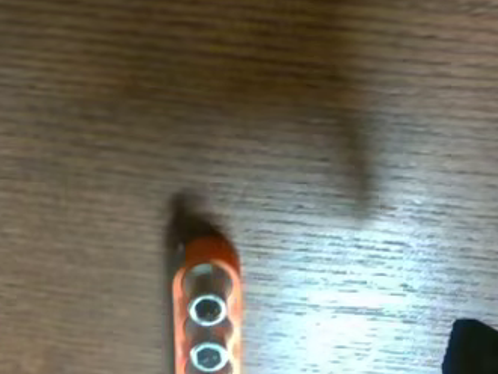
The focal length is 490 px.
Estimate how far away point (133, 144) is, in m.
0.114
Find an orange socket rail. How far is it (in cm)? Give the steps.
Location: (207, 287)
Edges: (174, 335), (240, 335)
Apparent size = 240 - 174 = 66 px
Physical size ≈ 1.6 cm
Distance = focal length * physical size / apparent size = 490 * 1.6 / 66 = 11.9 cm
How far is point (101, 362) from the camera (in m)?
0.135
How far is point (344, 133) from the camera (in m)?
0.112
